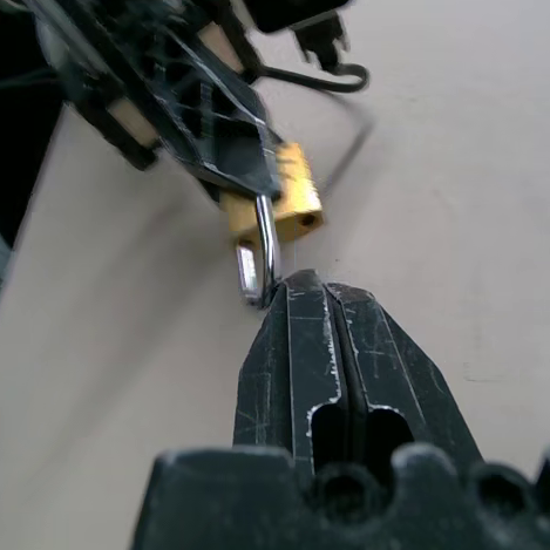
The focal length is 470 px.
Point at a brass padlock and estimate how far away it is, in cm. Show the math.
Position in the image: (259, 222)
Endpoints: (234, 235), (321, 213)
Size in pixels = √((321 - 234)² + (235 - 213)²) = 90 px
Real size ≈ 2.1 cm
Distance = focal length × real size / size in pixels = 470 × 2.1 / 90 = 11.0 cm
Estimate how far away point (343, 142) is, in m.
0.25
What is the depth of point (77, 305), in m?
0.21
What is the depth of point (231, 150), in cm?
11.3
